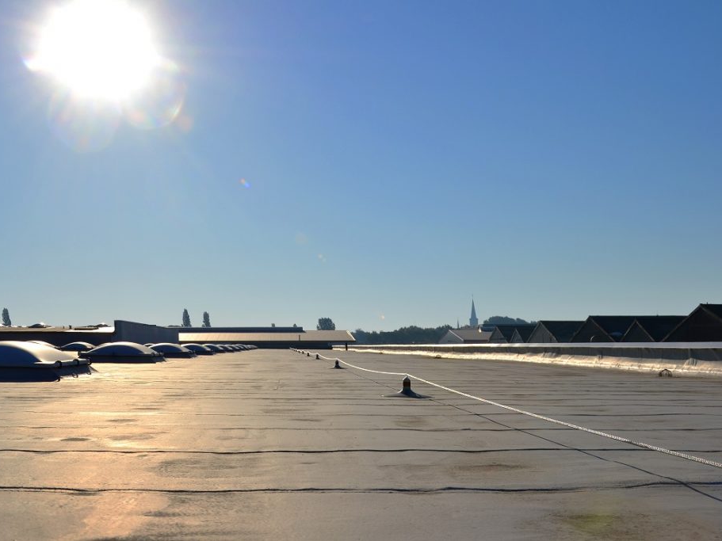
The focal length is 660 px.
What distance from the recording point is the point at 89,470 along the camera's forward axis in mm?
8865

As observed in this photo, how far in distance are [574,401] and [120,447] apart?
12.9 m

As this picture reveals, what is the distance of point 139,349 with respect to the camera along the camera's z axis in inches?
1859

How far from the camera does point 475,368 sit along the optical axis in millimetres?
41104

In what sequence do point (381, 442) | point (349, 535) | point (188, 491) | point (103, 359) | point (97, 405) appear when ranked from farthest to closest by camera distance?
point (103, 359), point (97, 405), point (381, 442), point (188, 491), point (349, 535)

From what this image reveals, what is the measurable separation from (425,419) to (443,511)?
768 cm

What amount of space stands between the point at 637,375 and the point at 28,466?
1081 inches

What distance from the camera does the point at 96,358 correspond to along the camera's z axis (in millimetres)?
45910

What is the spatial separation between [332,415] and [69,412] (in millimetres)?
6096

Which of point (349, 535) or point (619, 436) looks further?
point (619, 436)

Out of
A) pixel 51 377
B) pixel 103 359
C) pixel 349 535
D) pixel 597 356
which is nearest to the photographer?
pixel 349 535

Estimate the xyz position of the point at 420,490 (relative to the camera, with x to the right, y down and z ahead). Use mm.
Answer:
(717, 2666, 8033)

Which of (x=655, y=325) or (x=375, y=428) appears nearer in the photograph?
(x=375, y=428)

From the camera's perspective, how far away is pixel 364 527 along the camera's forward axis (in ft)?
21.5

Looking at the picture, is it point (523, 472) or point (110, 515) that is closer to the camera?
point (110, 515)

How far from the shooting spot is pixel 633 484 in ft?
27.4

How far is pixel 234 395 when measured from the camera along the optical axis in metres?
20.9

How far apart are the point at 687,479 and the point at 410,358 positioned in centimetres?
6242

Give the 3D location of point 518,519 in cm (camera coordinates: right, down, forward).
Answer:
(162, 256, 686)

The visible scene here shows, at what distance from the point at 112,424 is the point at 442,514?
8.55 m

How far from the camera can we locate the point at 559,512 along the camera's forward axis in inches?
280

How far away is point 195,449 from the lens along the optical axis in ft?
34.9

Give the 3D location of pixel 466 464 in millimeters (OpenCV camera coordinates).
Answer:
(1520, 2806, 9606)
